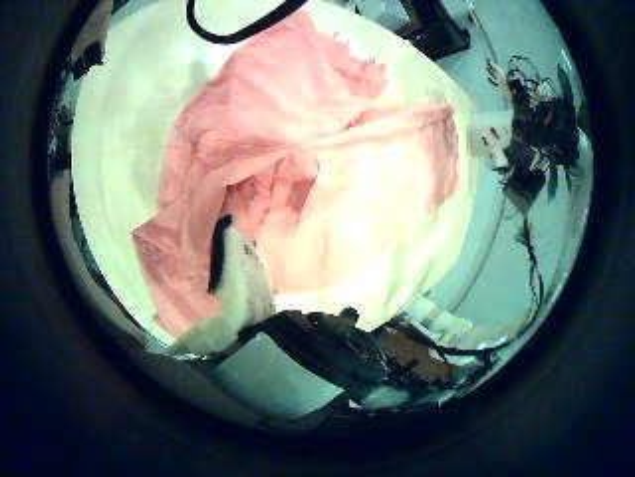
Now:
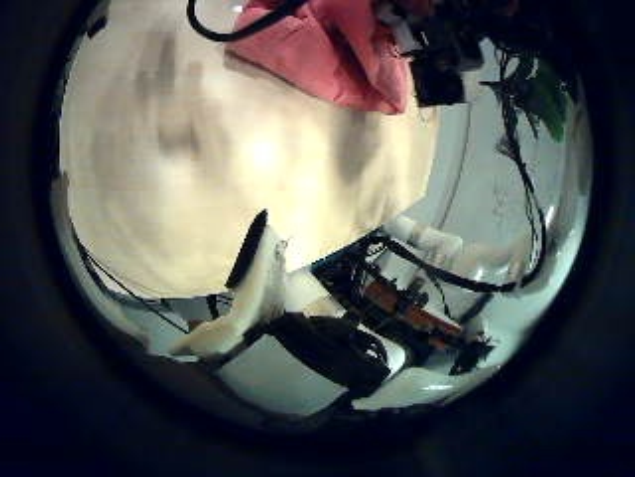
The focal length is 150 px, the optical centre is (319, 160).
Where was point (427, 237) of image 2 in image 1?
[441, 320]
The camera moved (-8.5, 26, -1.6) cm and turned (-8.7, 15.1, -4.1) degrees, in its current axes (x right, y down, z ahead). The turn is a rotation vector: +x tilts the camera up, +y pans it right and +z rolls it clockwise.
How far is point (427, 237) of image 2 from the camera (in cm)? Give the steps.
In image 1: (441, 320)
Lens distortion: too large to triangulate
Depth by eye ~ 40.6 cm
